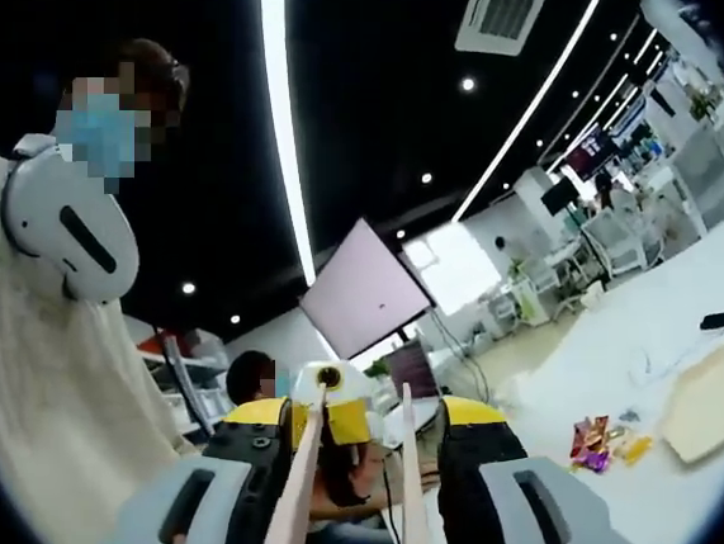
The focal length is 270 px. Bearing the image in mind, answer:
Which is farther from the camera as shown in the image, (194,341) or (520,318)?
(520,318)

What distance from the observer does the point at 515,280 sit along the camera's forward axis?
12.569ft

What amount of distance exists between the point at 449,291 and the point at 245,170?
4.277 meters

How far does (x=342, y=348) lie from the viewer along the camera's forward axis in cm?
114.3

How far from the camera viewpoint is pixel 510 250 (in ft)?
17.376

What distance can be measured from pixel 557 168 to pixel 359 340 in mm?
6717

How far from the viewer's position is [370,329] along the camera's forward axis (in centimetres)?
97.7

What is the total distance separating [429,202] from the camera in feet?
14.623

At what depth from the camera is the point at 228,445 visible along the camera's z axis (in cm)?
6.2

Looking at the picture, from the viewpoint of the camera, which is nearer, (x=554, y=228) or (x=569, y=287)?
(x=569, y=287)

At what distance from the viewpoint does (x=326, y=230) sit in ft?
12.349

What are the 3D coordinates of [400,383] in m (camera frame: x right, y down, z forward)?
(0.162, 0.477, 1.070)

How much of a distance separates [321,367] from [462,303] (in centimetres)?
519.0

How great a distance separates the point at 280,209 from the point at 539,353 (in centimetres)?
345.3

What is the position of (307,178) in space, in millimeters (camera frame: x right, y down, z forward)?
(-590, -1016, 2743)

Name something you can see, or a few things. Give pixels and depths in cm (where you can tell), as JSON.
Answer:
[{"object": "ceiling air vent", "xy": [500, 8]}, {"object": "wall screen", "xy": [363, 293], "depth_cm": 94.2}]

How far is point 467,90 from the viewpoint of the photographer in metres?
2.445

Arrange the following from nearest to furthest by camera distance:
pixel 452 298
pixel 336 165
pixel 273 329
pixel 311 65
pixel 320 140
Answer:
pixel 311 65 < pixel 320 140 < pixel 336 165 < pixel 273 329 < pixel 452 298
